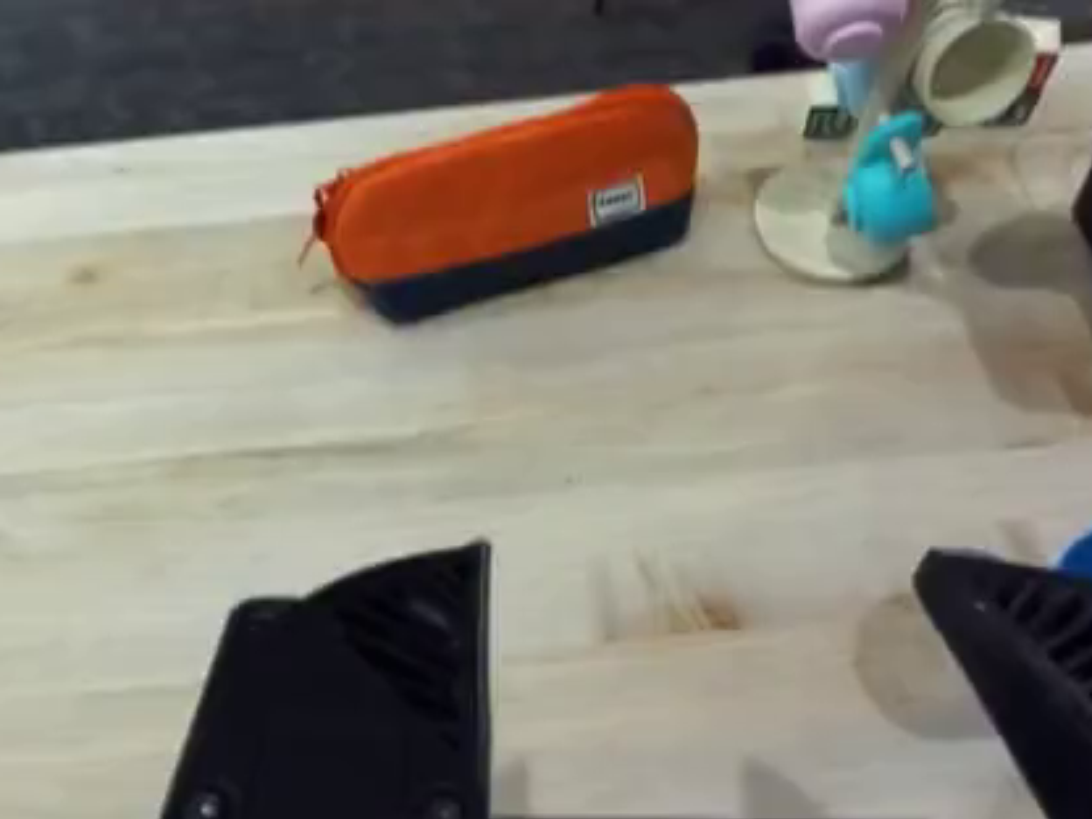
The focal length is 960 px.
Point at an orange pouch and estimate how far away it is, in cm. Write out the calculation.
Pixel: (510, 208)
Edge pixels: (333, 259), (696, 152)
Size in pixels = √((696 − 333)² + (259 − 152)²) = 378 px
True size ≈ 22.9 cm
Depth = focal length × true size ÷ size in pixels = 960 × 22.9 ÷ 378 = 58.2 cm
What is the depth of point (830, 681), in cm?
48.1
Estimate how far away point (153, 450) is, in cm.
57.0
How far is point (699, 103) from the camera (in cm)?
67.9
